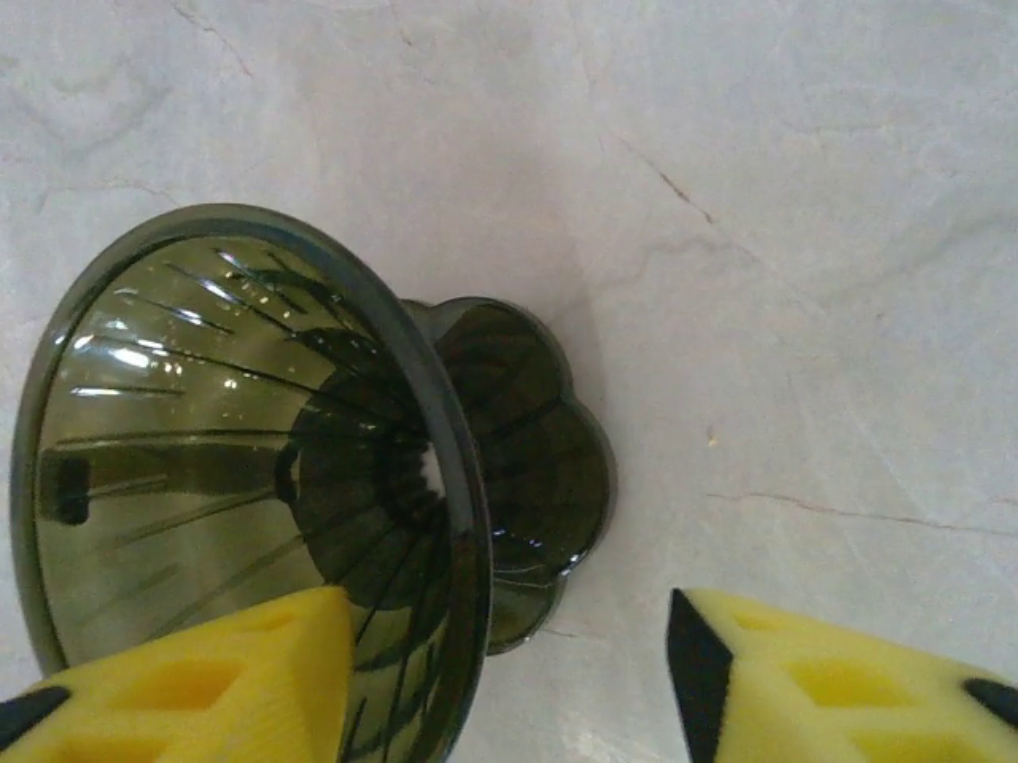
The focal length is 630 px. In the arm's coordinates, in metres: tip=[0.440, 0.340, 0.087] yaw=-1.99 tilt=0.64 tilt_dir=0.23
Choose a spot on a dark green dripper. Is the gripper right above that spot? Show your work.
Dark green dripper: pixel (239, 477)
Spot straight below the gripper: (511, 619)
Error right in the image ≈ -0.082 m
Error up in the image ≈ 0.016 m
Image right, in the arm's axes = (cos(yaw), sin(yaw)) = (cos(-1.99), sin(-1.99)) = (-0.407, -0.913)
Image up, in the arm's axes = (-sin(yaw), cos(yaw)) = (0.913, -0.407)
Move = error right × image right + error up × image up = -0.082 × (-0.407, -0.913) + 0.016 × (0.913, -0.407) = (0.048, 0.068) m
New position = tip + move = (0.440, 0.340) + (0.048, 0.068) = (0.488, 0.408) m
Length of the move = √(0.048² + 0.068²) = 0.083 m
Lined up (within 0.02 m)? 0.083 ≥ 0.02, so no
